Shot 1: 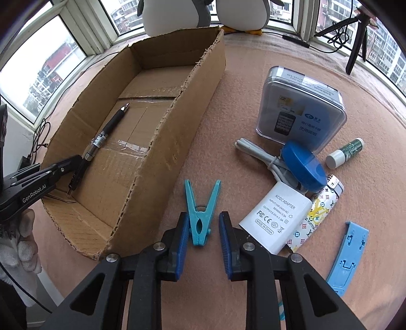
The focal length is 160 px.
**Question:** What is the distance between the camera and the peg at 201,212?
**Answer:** 11.9 centimeters.

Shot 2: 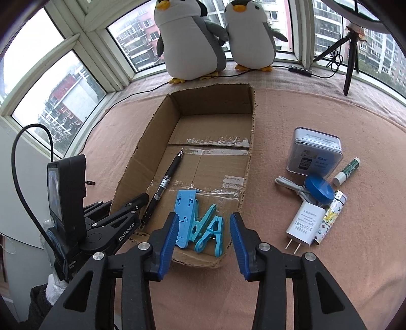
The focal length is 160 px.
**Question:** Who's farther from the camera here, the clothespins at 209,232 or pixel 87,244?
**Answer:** The clothespins at 209,232.

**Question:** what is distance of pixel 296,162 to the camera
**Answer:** 18.4 centimeters.

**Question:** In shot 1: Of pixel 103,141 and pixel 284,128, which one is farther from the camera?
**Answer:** Pixel 103,141.

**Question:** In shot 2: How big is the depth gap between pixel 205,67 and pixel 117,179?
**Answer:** 5.0 centimeters.

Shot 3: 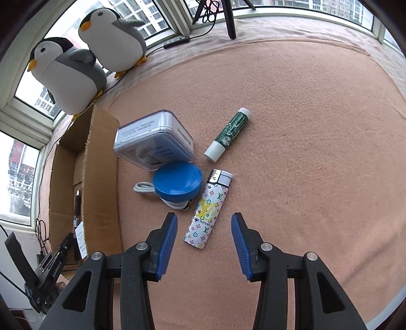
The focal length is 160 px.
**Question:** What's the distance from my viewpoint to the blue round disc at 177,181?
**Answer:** 15.0 centimeters.

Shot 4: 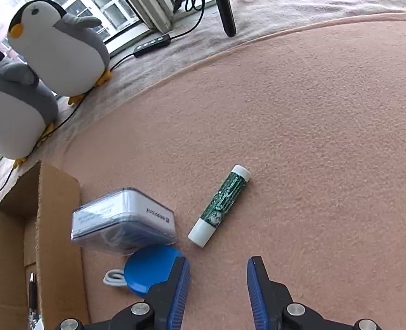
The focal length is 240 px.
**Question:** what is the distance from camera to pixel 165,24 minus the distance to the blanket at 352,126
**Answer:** 19.5 centimeters.

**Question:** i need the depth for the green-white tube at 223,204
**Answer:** 18.2 centimeters.

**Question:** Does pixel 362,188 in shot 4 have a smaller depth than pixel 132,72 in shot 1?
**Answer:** Yep.

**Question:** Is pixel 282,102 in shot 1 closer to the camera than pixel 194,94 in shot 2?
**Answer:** Yep.

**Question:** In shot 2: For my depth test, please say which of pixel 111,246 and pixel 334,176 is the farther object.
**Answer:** Pixel 334,176.

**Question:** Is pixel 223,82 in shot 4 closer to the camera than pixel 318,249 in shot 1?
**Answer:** Nope.

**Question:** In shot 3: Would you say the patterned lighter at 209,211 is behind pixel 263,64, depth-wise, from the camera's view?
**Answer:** Nope.

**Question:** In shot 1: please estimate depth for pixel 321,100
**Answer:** 7.6 centimeters.

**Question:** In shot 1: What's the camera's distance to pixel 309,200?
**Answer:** 9.1 centimeters.

